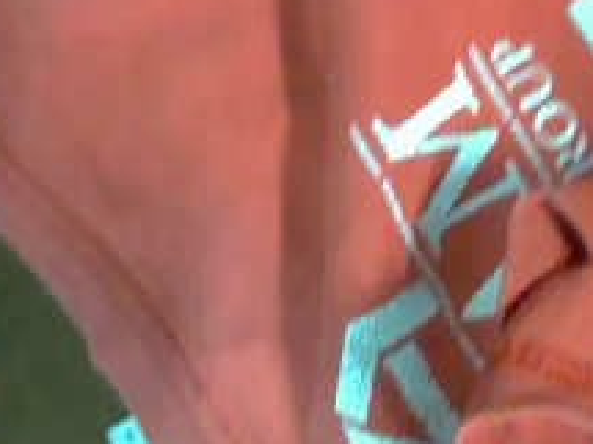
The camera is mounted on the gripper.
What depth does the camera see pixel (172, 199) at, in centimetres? 20.4 centimetres
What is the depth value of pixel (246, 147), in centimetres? 19.6 centimetres
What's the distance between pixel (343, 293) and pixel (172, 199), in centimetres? 5.3 centimetres
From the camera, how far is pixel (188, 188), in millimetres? 202 millimetres
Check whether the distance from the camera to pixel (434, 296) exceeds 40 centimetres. nope
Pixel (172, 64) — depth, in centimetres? 20.1 centimetres
